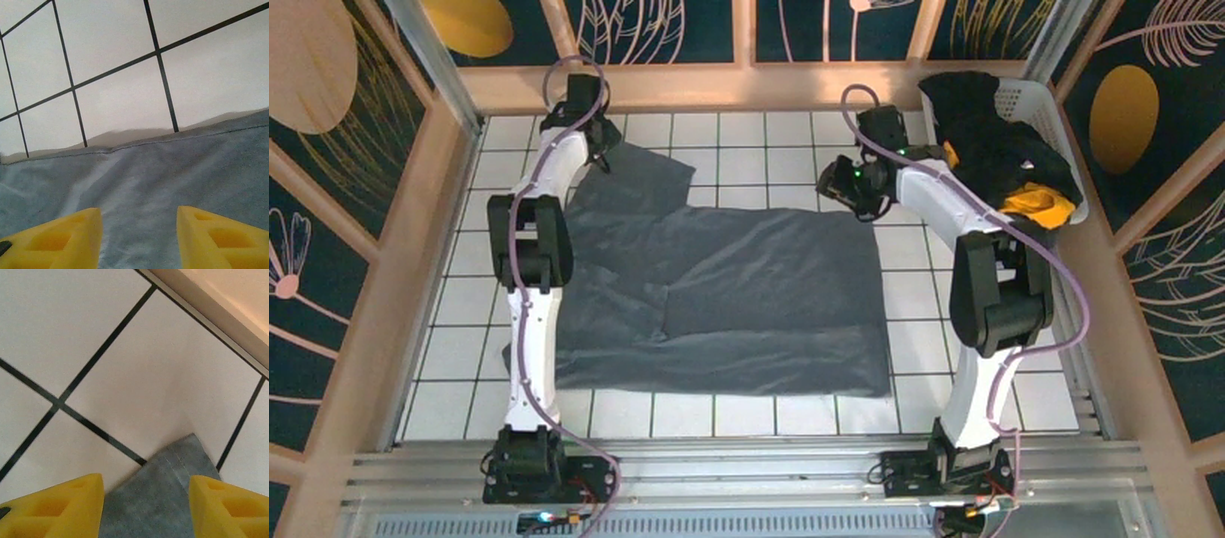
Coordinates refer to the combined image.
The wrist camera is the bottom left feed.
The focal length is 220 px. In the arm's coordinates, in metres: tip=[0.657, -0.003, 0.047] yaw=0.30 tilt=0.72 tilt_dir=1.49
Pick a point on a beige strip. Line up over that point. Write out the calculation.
Beige strip: at (255, 330)
Spot straight below the gripper: (129, 477)
Offset right in the image ≈ 0.082 m
Offset up in the image ≈ 0.093 m
Image right, in the arm's axes = (cos(yaw), sin(yaw)) = (cos(0.30), sin(0.30)) = (0.955, 0.296)
Image up, in the arm's axes = (-sin(yaw), cos(yaw)) = (-0.296, 0.955)
Move = offset right × image right + offset up × image up = 0.082 × (0.955, 0.296) + 0.093 × (-0.296, 0.955) = (0.051, 0.113) m
Goal = tip + move = (0.657, -0.003) + (0.051, 0.113) = (0.708, 0.110) m
Length of the move = √(0.051² + 0.113²) = 0.124 m
Lined up before the move (within 0.02 m)? 0.124 ≥ 0.02, so no
